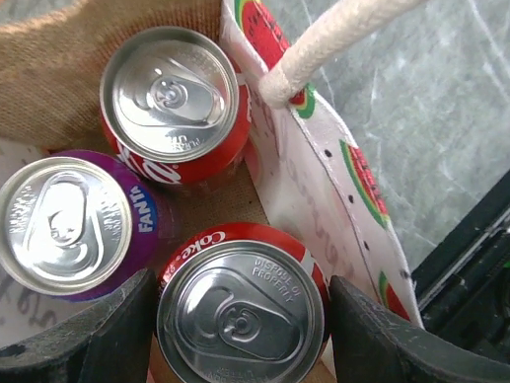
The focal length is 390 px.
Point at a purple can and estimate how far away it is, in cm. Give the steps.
Pixel: (79, 224)
Endpoints: (5, 268), (143, 182)
Apparent span = √((143 − 5)² + (268 − 182)²) = 163 px
Physical span ≈ 6.3 cm
Distance from the camera = focal length × physical span ÷ apparent span = 390 × 6.3 ÷ 163 = 15.1 cm
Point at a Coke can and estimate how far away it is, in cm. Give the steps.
Pixel: (176, 108)
Endpoints: (102, 78), (247, 136)
Apparent span = √((247 − 102)² + (136 − 78)²) = 156 px
Physical span ≈ 6.1 cm
Distance from the camera = focal length × physical span ÷ apparent span = 390 × 6.1 ÷ 156 = 15.2 cm
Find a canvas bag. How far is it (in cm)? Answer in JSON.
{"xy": [20, 81], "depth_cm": 14.1}
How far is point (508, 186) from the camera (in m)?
0.285
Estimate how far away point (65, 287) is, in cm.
15.2
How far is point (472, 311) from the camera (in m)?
0.272
